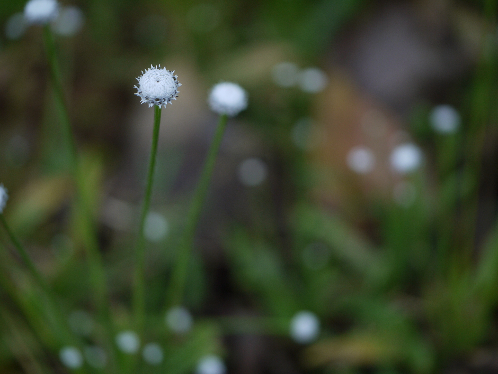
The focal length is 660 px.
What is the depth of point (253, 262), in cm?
16.5
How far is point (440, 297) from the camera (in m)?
0.155
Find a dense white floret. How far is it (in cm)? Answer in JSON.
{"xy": [157, 87], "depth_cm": 8.9}
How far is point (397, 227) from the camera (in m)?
0.164
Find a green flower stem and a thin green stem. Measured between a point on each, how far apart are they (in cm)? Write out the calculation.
Green flower stem: pixel (80, 195), depth ≈ 12.6 cm
Thin green stem: pixel (141, 227), depth ≈ 11.0 cm
Difference across the image ≈ 1.5 cm
Depth difference = 12.6 − 11.0 = 1.6 cm
Distance = √(difference across the image² + depth difference²) = √(1.5² + 1.6²) = 2.2 cm
